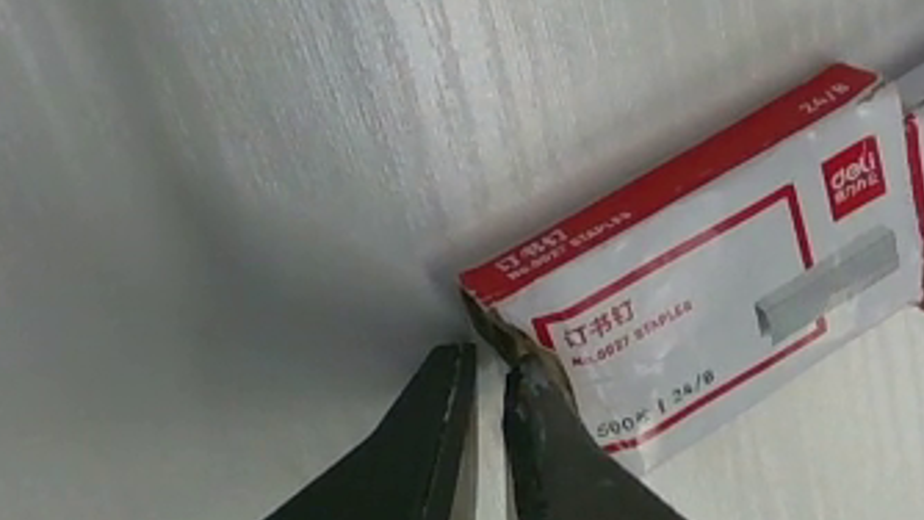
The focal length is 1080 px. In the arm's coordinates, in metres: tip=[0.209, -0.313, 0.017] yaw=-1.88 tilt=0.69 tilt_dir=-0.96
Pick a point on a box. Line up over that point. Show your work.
Box: pixel (728, 283)
Going straight down, the gripper lands at: (476, 372)
Offset right in the image ≈ 0.033 m
Offset up in the image ≈ 0.012 m
Image right, in the arm's axes = (cos(yaw), sin(yaw)) = (cos(-1.88), sin(-1.88)) = (-0.304, -0.953)
Image up, in the arm's axes = (-sin(yaw), cos(yaw)) = (0.953, -0.304)
Move = offset right × image right + offset up × image up = 0.033 × (-0.304, -0.953) + 0.012 × (0.953, -0.304) = (0.001, -0.035) m
Goal = tip + move = (0.209, -0.313) + (0.001, -0.035) = (0.210, -0.348) m
Length of the move = √(0.001² + (-0.035)²) = 0.035 m
Lined up already (within 0.02 m)? 0.035 ≥ 0.02, so no
